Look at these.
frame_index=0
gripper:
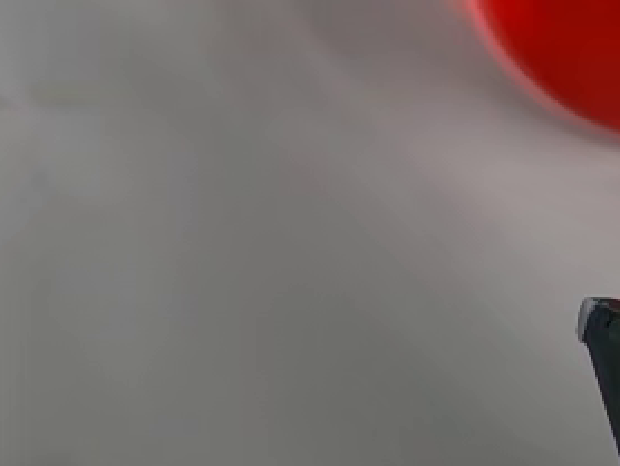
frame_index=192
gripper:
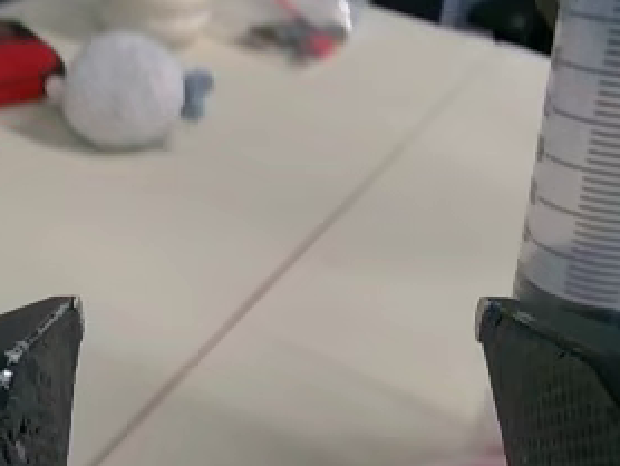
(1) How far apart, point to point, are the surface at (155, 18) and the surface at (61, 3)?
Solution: About 0.121 m.
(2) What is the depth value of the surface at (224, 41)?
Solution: About 0.762 m.
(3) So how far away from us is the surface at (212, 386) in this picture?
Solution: About 0.413 m.
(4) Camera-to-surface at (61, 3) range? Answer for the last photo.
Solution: About 0.762 m.
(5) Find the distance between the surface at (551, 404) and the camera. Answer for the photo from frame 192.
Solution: About 0.087 m.
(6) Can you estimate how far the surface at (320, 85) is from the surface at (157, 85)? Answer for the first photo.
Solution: About 0.040 m.
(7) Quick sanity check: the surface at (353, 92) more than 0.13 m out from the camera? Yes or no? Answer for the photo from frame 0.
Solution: Yes.
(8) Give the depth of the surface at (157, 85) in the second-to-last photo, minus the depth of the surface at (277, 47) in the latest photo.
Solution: -0.558 m.
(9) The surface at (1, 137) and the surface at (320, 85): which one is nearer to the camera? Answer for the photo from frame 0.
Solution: The surface at (1, 137).
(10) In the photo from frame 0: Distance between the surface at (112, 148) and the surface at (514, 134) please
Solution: About 0.103 m.
